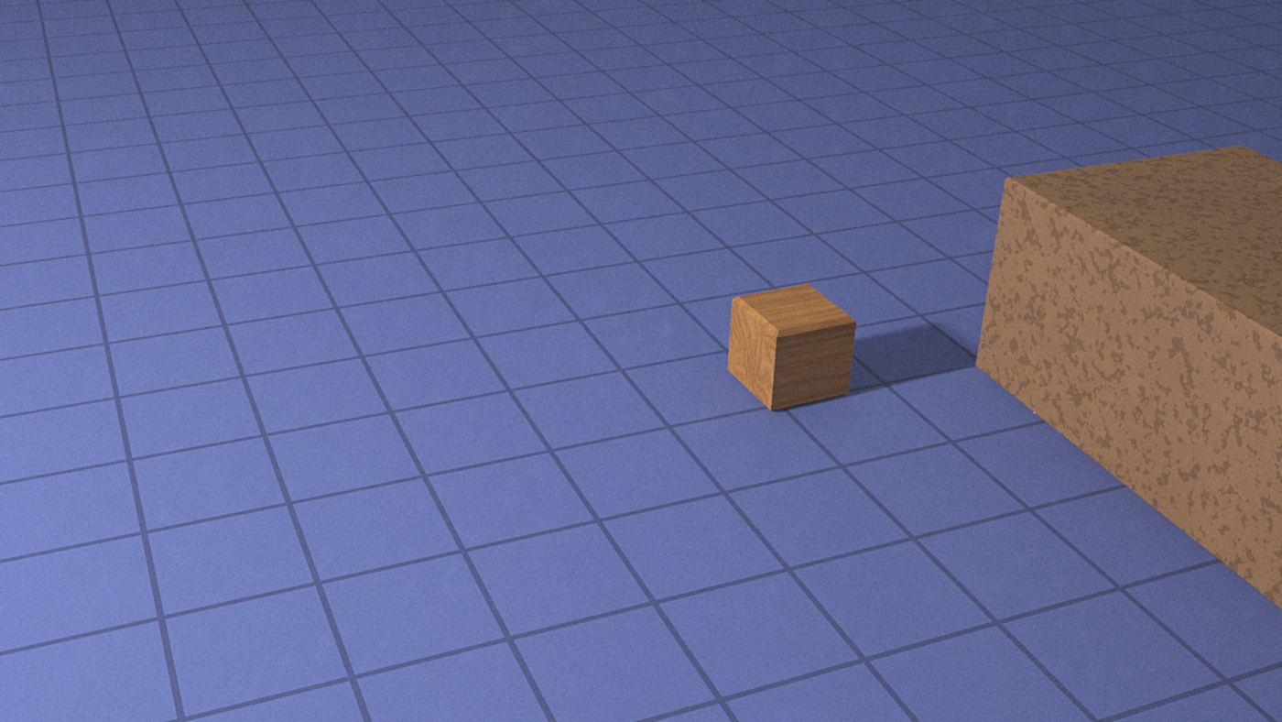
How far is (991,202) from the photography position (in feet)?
1.907

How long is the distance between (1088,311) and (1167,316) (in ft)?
0.103

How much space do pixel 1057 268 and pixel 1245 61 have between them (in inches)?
17.37

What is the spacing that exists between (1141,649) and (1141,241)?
0.372 feet

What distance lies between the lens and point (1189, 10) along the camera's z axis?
0.867 meters

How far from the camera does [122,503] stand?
37.7cm

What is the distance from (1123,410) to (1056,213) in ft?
0.195

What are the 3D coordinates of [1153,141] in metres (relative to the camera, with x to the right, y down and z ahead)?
(0.237, -0.101, 0.653)

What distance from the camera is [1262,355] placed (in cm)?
34.1

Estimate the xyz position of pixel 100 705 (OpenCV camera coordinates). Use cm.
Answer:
(-11.8, 7.5, 31.0)

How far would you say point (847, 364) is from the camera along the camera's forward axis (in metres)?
0.431

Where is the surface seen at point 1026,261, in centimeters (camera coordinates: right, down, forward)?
(11.5, -3.0, 42.1)

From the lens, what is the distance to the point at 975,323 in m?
0.484

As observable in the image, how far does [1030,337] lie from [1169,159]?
0.075 meters

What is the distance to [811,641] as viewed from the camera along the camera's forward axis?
334 mm

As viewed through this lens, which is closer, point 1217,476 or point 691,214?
point 1217,476

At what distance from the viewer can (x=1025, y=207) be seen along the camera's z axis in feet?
1.372

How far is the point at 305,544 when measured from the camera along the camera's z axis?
14.29 inches

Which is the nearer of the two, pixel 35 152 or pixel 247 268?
pixel 247 268

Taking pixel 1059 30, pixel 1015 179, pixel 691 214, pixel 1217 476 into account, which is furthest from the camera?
pixel 1059 30

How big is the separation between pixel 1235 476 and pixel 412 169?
362 mm

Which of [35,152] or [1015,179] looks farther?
[35,152]

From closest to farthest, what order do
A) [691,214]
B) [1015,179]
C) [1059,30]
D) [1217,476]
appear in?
[1217,476] < [1015,179] < [691,214] < [1059,30]
